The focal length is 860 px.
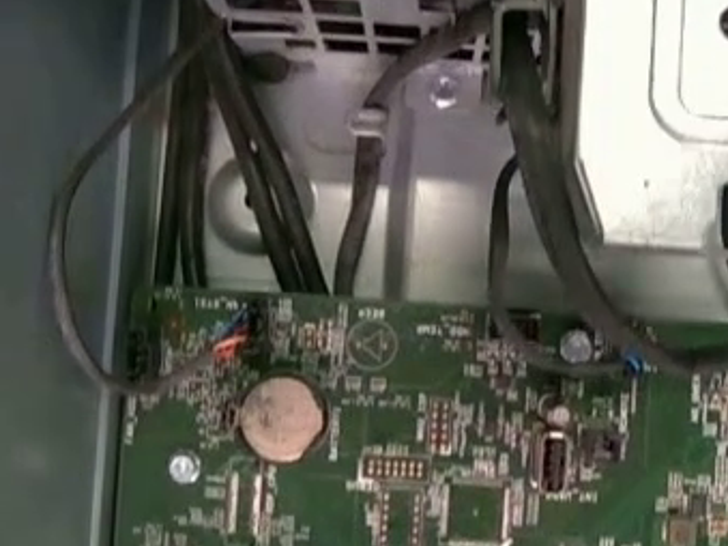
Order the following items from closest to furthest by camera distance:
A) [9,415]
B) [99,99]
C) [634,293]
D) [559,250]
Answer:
[559,250]
[9,415]
[99,99]
[634,293]

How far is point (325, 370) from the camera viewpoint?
8.33 inches

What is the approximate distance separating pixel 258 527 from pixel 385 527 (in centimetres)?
3.1

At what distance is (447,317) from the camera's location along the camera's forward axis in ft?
0.690

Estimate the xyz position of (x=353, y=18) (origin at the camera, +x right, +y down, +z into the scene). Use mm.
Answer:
(-2, -58, 196)

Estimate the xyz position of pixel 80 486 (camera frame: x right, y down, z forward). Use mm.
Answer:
(-64, 49, 199)

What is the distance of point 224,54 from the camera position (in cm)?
21.9

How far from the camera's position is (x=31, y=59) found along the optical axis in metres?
0.163

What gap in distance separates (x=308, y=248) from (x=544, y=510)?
90 mm

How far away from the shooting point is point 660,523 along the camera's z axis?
20.4cm

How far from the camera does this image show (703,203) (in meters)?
0.127

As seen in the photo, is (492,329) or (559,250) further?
(492,329)

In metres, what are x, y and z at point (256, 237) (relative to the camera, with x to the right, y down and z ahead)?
(-0.028, -0.009, 0.230)

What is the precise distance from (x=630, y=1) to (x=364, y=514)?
13.5 centimetres

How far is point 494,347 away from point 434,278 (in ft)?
0.087

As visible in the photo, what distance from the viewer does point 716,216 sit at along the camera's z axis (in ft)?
0.417

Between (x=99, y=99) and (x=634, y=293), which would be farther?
(x=634, y=293)

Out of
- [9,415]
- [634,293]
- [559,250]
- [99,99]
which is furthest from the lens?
[634,293]

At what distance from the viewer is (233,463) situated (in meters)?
0.212

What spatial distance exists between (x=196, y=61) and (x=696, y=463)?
0.164 m

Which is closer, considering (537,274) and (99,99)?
(99,99)

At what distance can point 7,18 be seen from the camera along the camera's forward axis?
6.06 inches
